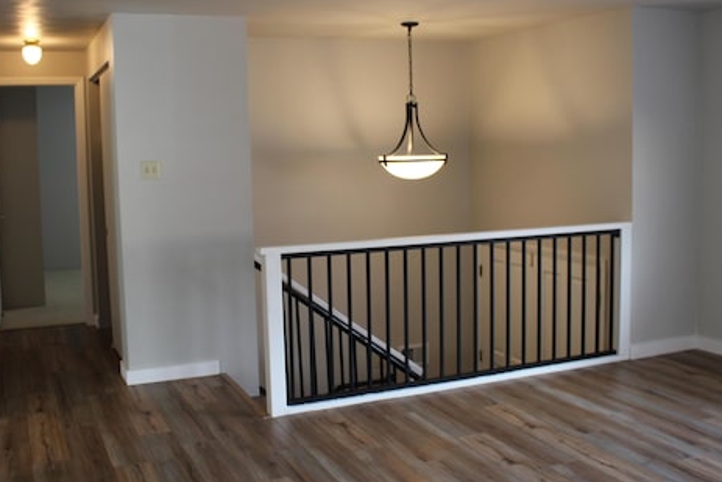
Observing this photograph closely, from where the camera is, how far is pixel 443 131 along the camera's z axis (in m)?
6.77

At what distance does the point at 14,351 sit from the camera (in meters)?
5.74

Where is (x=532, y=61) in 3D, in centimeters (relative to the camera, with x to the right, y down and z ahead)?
(130, -136, 594)

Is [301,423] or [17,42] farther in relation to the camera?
[17,42]

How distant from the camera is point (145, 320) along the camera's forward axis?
189 inches

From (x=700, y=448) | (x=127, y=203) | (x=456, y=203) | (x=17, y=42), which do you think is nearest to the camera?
(x=700, y=448)

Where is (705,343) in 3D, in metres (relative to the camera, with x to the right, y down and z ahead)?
(2.35, 0.70, 5.44)

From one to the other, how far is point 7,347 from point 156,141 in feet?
7.74

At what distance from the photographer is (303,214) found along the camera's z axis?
6287 mm

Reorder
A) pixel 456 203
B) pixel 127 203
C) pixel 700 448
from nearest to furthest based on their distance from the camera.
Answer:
1. pixel 700 448
2. pixel 127 203
3. pixel 456 203

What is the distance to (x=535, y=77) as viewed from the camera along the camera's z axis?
5.92 metres

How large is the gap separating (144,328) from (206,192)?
3.04 feet

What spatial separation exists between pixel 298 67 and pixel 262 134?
0.61m

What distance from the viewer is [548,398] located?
14.6 feet

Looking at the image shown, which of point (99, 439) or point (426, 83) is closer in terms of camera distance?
point (99, 439)

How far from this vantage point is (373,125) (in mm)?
6470

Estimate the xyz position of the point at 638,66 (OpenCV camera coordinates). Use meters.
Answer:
(1.78, -1.13, 5.06)

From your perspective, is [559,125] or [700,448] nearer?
[700,448]

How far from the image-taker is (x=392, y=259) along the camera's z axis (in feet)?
21.5

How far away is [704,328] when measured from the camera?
5465 mm

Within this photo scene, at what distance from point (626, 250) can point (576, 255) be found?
46 centimetres

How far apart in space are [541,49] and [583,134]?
79cm

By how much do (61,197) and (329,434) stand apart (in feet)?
23.5
